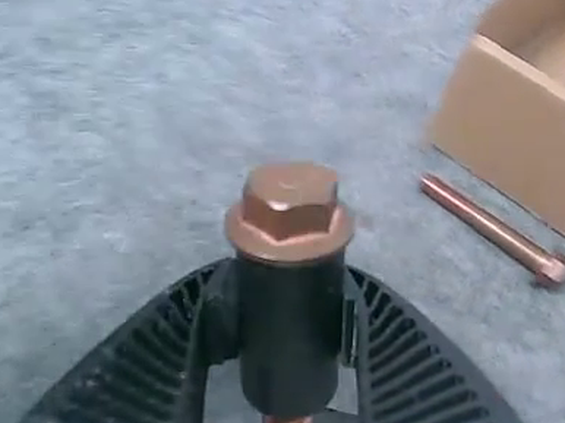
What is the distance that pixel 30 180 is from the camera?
0.939 feet

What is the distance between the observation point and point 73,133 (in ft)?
0.99

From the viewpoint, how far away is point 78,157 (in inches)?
11.64

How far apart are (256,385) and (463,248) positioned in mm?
188

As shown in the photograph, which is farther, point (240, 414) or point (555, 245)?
point (555, 245)

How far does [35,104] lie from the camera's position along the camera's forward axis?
1.016 feet

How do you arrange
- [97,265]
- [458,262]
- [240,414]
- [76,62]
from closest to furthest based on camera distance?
[240,414] < [97,265] < [458,262] < [76,62]

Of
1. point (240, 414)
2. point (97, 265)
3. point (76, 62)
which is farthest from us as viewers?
point (76, 62)

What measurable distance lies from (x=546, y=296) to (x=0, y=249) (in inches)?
8.87

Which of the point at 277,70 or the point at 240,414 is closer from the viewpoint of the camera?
the point at 240,414

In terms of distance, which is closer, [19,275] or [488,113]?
[19,275]

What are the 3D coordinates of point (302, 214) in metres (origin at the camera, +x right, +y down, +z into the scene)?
(0.003, 0.000, 0.103)

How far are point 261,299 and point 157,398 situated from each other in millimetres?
26

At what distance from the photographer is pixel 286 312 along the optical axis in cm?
11.3

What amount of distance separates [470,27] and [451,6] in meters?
0.02

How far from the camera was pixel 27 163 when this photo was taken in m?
0.29

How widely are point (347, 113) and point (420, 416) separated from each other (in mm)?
254

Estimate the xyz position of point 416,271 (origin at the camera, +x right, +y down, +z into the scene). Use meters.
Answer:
(0.058, 0.026, 0.283)

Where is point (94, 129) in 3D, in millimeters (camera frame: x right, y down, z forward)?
(-85, -38, 305)

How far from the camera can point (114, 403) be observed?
0.296 ft

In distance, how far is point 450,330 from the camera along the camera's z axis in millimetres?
270

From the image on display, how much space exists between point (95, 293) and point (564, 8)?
0.31m

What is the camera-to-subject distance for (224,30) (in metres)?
0.35
